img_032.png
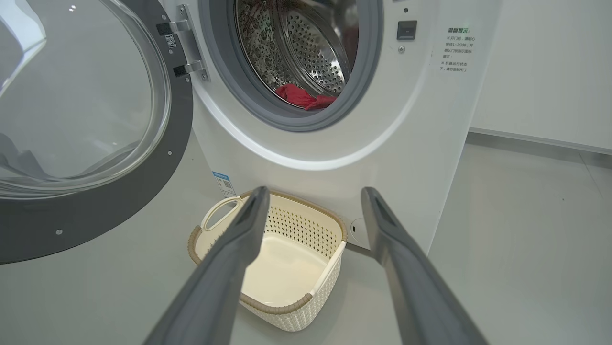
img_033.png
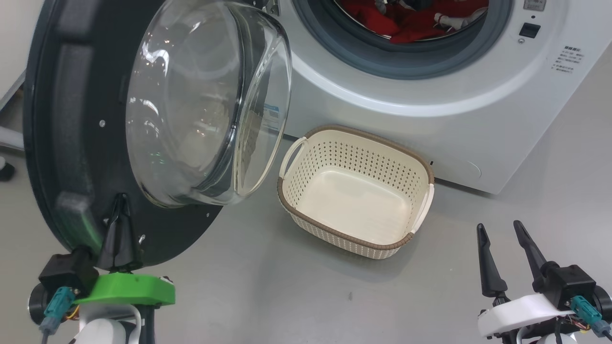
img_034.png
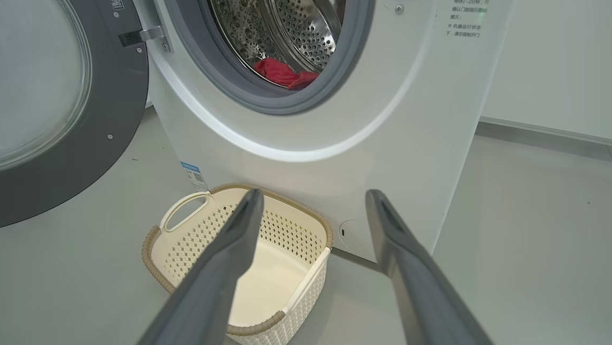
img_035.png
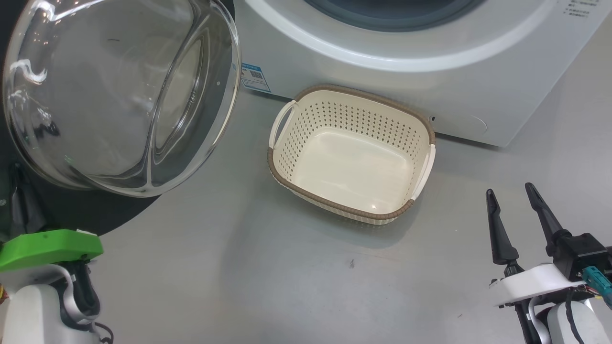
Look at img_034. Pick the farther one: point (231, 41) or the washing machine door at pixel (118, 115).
point (231, 41)

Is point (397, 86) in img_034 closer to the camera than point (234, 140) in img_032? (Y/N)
Y

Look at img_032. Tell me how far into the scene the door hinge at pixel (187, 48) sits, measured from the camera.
0.430 meters

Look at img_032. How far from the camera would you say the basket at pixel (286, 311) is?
0.362 meters

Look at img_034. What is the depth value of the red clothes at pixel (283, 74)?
0.465 meters

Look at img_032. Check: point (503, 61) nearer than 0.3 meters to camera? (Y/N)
N

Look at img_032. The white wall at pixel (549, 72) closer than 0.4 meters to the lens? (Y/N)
N

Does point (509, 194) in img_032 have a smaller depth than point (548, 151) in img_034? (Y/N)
Y

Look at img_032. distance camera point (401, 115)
0.335 meters

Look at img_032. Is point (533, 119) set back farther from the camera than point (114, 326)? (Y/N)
Y

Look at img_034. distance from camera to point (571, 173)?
0.676 meters

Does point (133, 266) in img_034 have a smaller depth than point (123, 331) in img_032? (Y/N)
N

